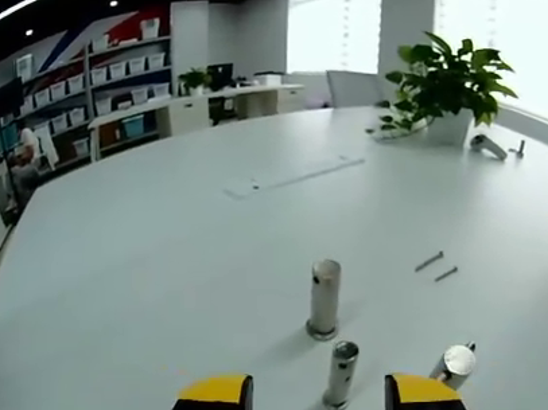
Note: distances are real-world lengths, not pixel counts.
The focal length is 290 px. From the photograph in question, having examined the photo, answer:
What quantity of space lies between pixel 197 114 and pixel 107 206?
242.5 cm

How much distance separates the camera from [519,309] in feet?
0.628

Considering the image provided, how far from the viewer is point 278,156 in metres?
0.610

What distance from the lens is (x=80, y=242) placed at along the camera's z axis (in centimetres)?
36.0

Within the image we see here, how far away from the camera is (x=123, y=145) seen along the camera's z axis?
440.9 cm

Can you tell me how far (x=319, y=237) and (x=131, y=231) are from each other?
0.264m

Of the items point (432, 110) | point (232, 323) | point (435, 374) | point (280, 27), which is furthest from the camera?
point (280, 27)

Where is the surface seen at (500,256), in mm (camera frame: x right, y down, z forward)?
(282, 53, 269)

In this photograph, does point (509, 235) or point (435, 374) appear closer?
point (435, 374)

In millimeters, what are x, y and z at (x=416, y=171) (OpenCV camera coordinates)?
(283, -76, 521)

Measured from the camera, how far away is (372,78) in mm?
1460

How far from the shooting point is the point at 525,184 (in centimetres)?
49.7

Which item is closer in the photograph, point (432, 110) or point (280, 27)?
point (432, 110)

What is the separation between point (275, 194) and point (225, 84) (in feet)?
11.381

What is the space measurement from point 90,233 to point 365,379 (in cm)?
42.6

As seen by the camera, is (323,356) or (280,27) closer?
(323,356)

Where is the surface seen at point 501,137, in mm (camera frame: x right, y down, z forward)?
(1040, -375, 999)

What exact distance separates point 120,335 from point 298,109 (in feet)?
10.962

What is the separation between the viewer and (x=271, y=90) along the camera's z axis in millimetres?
3156

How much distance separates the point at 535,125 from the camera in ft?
4.834

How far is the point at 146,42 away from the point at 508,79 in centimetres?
504.0

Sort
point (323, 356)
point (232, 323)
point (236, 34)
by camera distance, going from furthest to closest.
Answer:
1. point (236, 34)
2. point (232, 323)
3. point (323, 356)

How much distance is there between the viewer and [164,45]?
4.276 m
